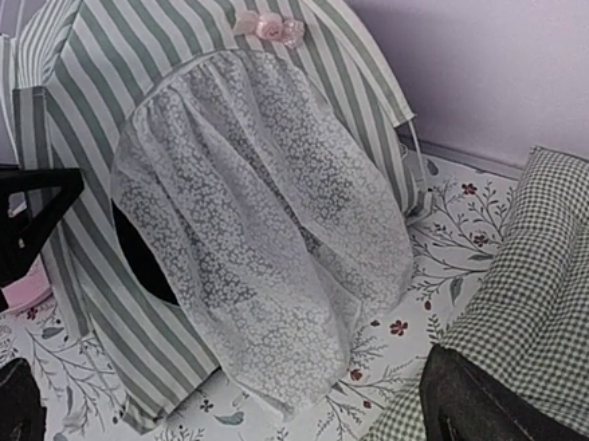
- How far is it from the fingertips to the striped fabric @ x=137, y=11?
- 28.3cm
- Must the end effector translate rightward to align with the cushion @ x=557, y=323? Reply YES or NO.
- YES
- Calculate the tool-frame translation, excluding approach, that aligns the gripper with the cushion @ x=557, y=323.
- right: 26.1cm, then down: 15.5cm
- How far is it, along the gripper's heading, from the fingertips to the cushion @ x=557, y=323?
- 13.4cm
